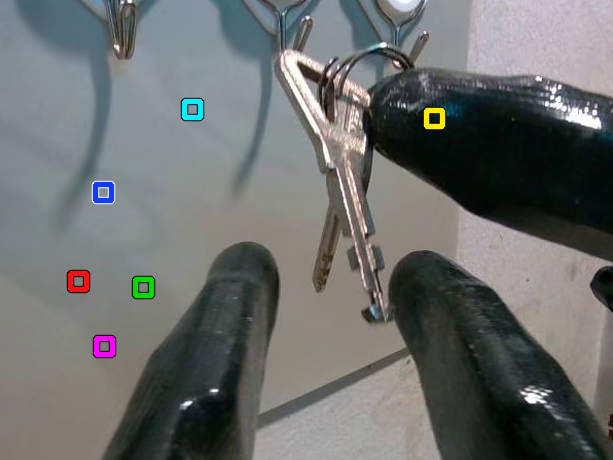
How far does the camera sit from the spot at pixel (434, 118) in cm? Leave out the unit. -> 8.1
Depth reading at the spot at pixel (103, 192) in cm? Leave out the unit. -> 14.1
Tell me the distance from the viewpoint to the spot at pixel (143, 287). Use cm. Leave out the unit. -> 15.5
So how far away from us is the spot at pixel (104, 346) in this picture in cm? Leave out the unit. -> 15.1
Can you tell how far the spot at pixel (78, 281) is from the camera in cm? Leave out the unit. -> 14.2
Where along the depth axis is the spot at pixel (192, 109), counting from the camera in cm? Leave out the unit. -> 15.3
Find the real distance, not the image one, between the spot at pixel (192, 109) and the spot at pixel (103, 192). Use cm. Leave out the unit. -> 4.4
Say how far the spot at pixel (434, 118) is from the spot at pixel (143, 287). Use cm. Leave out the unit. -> 12.3
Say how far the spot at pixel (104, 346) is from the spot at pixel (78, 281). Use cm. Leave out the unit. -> 2.7
